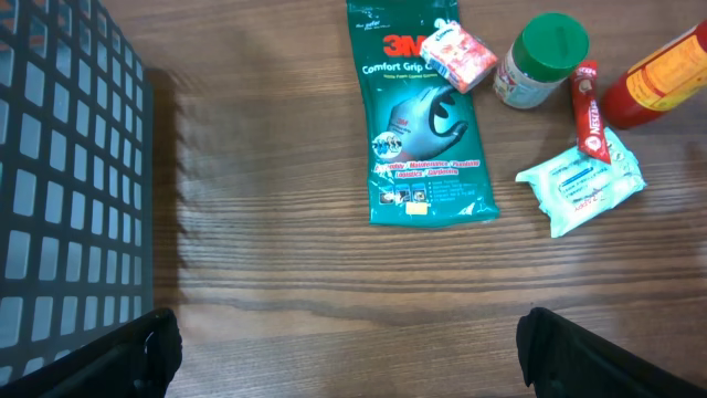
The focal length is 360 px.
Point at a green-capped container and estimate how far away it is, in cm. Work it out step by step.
Pixel: (548, 51)
Edges: (517, 38), (560, 82)
Apparent size = sqrt((560 - 517)^2 + (82 - 38)^2) = 62 px
Physical size ≈ 6.2 cm
Depth = focal length * physical size / apparent size = 360 * 6.2 / 62 = 36.0 cm
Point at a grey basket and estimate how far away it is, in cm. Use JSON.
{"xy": [74, 87], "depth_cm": 27.1}
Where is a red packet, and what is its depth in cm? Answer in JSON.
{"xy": [582, 79], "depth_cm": 40.9}
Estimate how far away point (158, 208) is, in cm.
40.1
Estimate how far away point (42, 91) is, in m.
0.23
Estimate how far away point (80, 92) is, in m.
0.28
